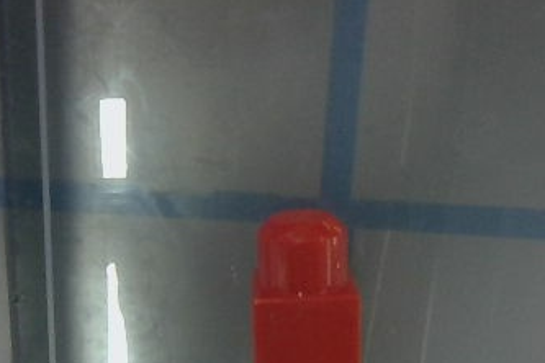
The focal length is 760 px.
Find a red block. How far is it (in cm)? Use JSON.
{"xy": [306, 318], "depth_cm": 22.2}
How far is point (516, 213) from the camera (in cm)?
24.3
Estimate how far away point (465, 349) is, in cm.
25.7
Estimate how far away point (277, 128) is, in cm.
23.6
